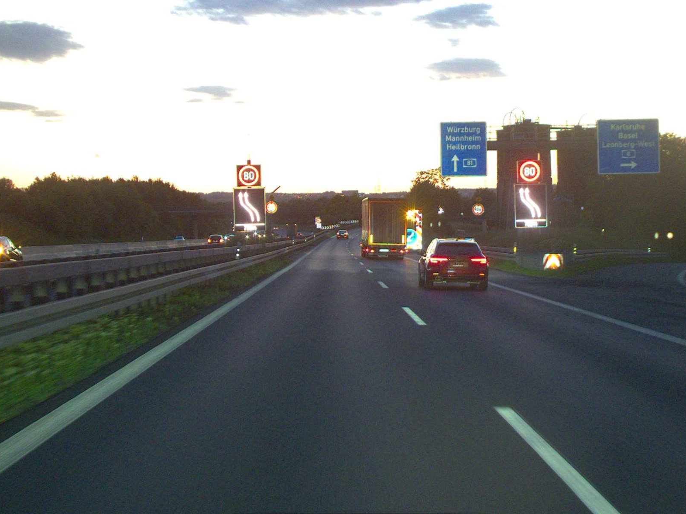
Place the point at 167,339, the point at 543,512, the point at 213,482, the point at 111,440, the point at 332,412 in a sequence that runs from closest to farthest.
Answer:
1. the point at 543,512
2. the point at 213,482
3. the point at 111,440
4. the point at 332,412
5. the point at 167,339

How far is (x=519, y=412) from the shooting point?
41.0 feet

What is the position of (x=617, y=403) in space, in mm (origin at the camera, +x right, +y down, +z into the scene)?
(2485, 1317, 13304)

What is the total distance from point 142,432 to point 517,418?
3.11 m

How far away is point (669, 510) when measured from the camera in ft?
26.4

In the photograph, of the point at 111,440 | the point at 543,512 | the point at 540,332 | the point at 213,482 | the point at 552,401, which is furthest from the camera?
the point at 540,332

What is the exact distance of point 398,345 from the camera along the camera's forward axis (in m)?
20.0

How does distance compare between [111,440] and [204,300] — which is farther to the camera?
[204,300]

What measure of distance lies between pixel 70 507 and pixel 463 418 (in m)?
4.69

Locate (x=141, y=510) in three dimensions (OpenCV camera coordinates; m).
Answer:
(-1.10, 1.38, 8.05)

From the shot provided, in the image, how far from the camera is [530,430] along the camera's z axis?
11.4 metres

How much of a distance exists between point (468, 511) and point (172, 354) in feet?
34.7

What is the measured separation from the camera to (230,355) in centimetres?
1829

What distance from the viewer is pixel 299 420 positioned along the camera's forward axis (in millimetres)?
11895

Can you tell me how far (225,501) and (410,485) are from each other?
1.16 m

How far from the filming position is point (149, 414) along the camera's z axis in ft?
40.6

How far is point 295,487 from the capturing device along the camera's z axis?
8.86m

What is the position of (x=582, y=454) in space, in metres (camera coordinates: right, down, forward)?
(1.66, 1.36, 10.17)

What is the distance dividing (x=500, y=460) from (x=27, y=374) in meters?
5.80

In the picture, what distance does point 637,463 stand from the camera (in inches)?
388

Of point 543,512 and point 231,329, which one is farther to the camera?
point 231,329

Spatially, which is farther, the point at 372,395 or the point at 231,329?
the point at 231,329

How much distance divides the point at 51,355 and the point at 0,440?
188 inches
